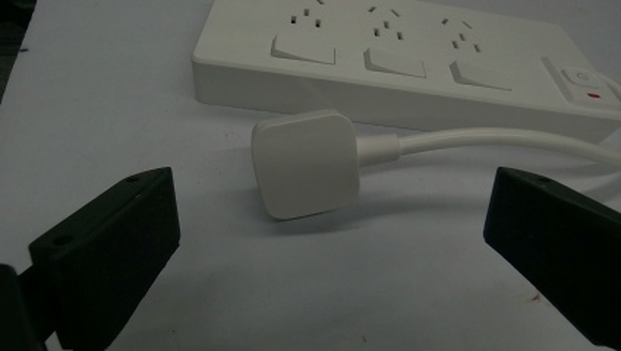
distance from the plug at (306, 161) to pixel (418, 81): 7.7 centimetres
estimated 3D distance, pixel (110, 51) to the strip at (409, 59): 15.7 centimetres
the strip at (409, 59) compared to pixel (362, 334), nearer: pixel (362, 334)
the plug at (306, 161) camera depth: 11.0 centimetres
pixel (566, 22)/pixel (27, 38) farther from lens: pixel (566, 22)
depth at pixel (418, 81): 15.0 centimetres
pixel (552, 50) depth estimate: 18.5 centimetres
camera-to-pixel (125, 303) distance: 6.7 centimetres
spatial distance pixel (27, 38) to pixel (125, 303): 17.6 centimetres
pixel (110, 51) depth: 16.9 centimetres
